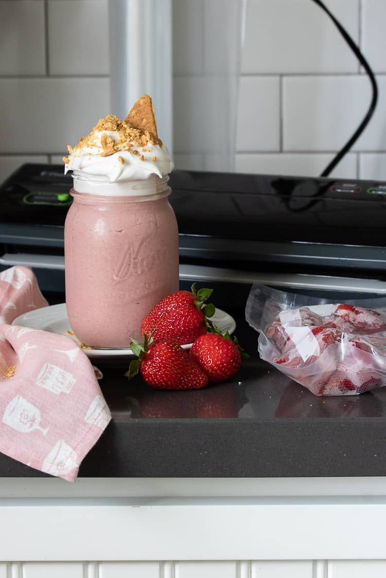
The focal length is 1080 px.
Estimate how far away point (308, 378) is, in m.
0.743
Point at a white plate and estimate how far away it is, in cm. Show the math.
Location: (63, 325)
Edge pixels: (12, 323), (231, 332)
Size in the image = sqrt((231 - 12)^2 + (332 - 323)^2) = 219 px
Physical size ≈ 17.0 cm
Distance = focal length * physical size / size in the image = 1080 * 17.0 / 219 = 83.8 cm
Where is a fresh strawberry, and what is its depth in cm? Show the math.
Location: (165, 366)
Edge pixels: (131, 350), (207, 383)
Size in the image = sqrt((207 - 131)^2 + (383 - 350)^2) = 83 px
Physical size ≈ 5.6 cm
Distance = focal length * physical size / size in the image = 1080 * 5.6 / 83 = 72.9 cm
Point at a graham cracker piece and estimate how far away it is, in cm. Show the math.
Location: (143, 116)
Edge pixels: (139, 98), (144, 143)
Size in the image = sqrt((144 - 139)^2 + (143 - 98)^2) = 45 px
Physical size ≈ 3.2 cm
Distance = focal length * physical size / size in the image = 1080 * 3.2 / 45 = 76.8 cm
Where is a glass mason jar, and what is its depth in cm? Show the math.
Location: (118, 257)
Edge pixels: (104, 346), (130, 181)
Size in the image = sqrt((130 - 104)^2 + (346 - 181)^2) = 167 px
Physical size ≈ 12.0 cm
Distance = focal length * physical size / size in the image = 1080 * 12.0 / 167 = 77.6 cm
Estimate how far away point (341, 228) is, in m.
0.911
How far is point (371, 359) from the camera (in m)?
0.732
